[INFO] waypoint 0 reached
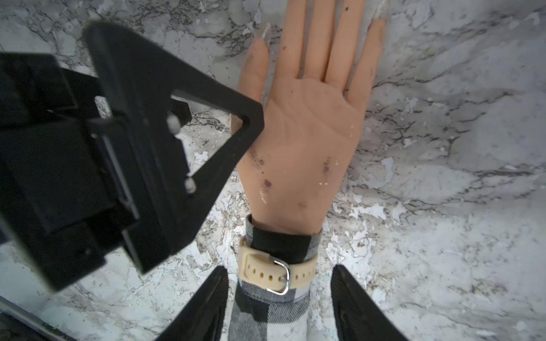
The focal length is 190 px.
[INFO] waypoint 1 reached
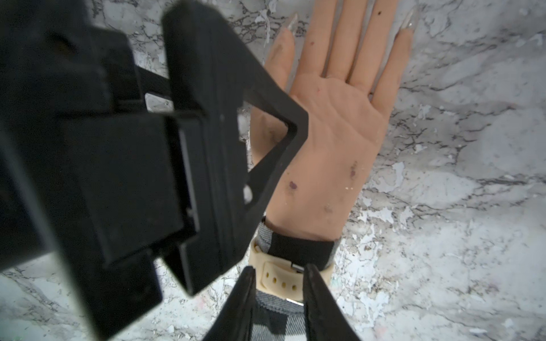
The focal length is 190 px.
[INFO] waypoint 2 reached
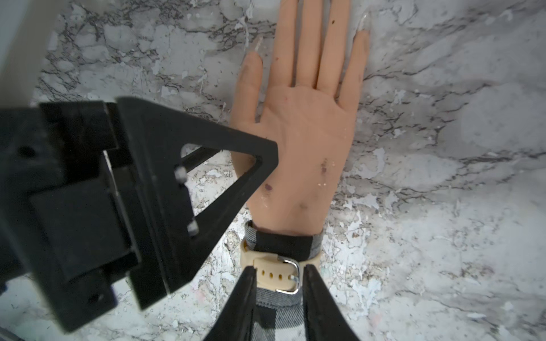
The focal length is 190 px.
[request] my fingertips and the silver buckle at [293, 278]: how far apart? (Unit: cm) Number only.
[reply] 2.4
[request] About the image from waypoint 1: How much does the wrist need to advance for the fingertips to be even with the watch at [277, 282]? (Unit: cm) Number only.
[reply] 0.6
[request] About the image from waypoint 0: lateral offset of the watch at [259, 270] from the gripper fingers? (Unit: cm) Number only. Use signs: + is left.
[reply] 1.0
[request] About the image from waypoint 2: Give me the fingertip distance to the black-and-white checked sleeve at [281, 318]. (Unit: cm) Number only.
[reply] 4.2
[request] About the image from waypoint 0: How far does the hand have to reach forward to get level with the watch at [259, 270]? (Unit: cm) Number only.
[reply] 1.7
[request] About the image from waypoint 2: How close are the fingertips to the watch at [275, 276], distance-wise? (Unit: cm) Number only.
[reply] 2.3
